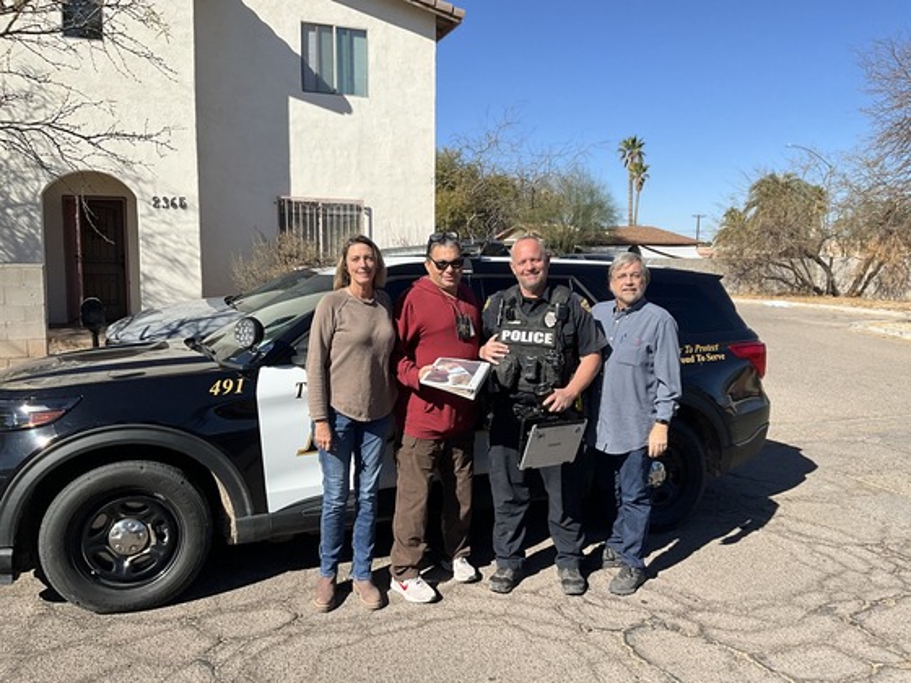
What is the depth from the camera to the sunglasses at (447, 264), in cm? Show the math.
Edges: (432, 262), (464, 260)
Real span across the view ≈ 15.6 cm
Apparent span = sqrt((464 - 432)^2 + (262 - 260)^2) = 32 px
Focal length ≈ 760 px
Distance = focal length * real span / apparent span = 760 * 15.6 / 32 = 370.5 cm
